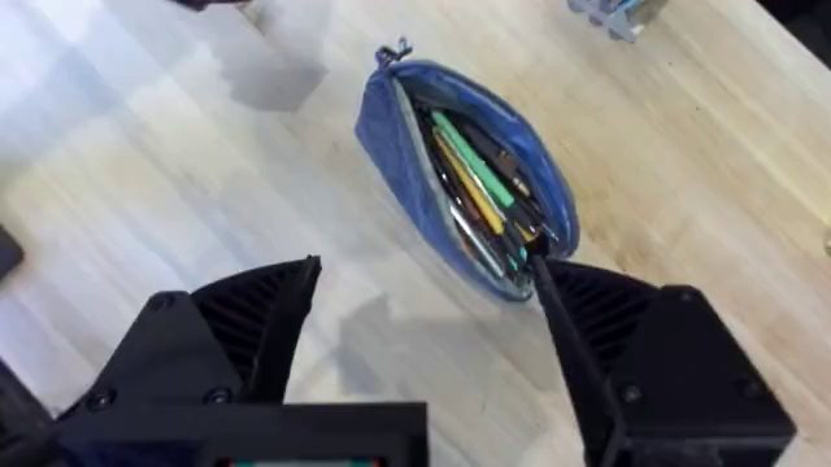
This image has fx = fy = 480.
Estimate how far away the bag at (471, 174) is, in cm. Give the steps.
Actual span ≈ 19.6 cm
Edges: (374, 70), (531, 239)
Span in pixels = √((531 − 374)² + (239 − 70)²) = 231 px
Depth = focal length × actual span / span in pixels = 480 × 19.6 / 231 = 40.7 cm
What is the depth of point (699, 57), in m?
0.490
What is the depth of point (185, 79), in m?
0.455
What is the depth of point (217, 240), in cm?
43.7
